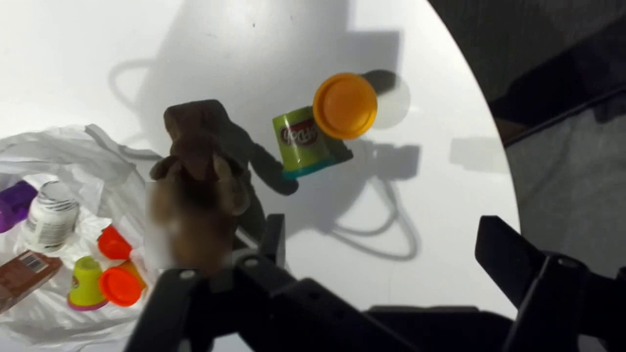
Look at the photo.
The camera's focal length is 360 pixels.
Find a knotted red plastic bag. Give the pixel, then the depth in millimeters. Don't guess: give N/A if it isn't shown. N/A
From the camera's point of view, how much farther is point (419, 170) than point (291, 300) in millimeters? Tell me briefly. Approximately 254 millimeters.
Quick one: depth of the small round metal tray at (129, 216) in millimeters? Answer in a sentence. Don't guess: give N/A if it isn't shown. N/A
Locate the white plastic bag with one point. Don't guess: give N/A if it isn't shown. (53, 142)
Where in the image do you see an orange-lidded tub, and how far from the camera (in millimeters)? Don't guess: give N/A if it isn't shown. (344, 106), 284 millimeters
